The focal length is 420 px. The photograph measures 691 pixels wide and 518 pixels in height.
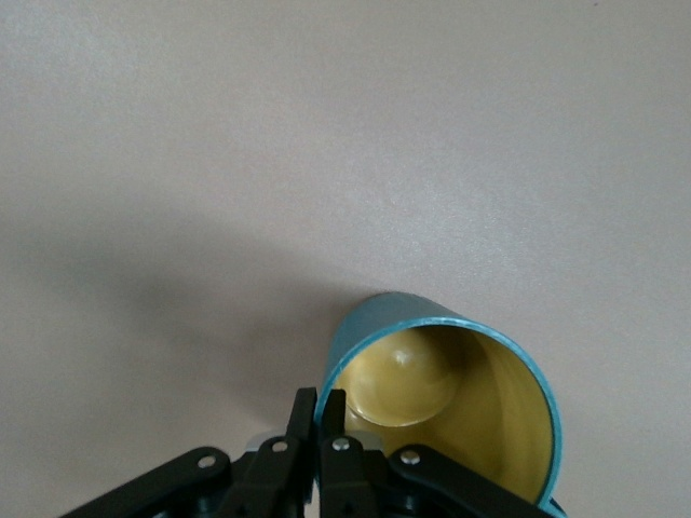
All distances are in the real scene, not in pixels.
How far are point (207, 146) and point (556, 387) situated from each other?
229 millimetres

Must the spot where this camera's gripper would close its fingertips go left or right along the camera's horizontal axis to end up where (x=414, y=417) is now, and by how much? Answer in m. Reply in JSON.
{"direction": "right", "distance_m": 0.044}

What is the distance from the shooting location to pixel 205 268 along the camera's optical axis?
0.712 ft

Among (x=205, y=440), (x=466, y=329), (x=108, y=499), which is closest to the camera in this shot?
(x=108, y=499)

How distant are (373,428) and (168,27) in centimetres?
22.7

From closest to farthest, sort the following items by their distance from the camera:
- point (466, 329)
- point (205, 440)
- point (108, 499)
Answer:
point (108, 499), point (466, 329), point (205, 440)

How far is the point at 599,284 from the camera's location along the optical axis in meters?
0.229

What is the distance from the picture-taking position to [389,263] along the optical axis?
222 millimetres

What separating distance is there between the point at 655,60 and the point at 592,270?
11.8cm

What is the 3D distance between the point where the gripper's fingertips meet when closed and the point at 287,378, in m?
0.062

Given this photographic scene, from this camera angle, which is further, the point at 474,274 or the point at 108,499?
the point at 474,274

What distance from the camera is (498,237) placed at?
22.5 cm

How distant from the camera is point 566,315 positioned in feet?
0.752

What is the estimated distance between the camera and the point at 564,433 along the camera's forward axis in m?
0.232

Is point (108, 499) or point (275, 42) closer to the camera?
point (108, 499)

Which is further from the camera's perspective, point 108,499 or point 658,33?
point 658,33

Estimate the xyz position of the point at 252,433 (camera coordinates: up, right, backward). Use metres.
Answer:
(-0.093, -0.051, -0.223)

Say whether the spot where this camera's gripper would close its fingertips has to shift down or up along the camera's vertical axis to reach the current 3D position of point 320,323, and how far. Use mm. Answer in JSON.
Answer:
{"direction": "up", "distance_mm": 27}

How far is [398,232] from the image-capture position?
22.2 centimetres

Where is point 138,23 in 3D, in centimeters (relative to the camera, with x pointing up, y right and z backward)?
(12.0, -10.6, -20.9)

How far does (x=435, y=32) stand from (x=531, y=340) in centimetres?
17.3

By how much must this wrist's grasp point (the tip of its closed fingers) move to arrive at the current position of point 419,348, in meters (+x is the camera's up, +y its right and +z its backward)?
(0.015, 0.047, -0.050)

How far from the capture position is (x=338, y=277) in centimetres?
22.1

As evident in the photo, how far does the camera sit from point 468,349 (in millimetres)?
206

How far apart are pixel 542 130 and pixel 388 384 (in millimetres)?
158

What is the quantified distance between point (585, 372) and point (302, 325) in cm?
15.9

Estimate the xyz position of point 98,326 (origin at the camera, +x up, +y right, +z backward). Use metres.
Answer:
(-0.034, -0.130, -0.215)
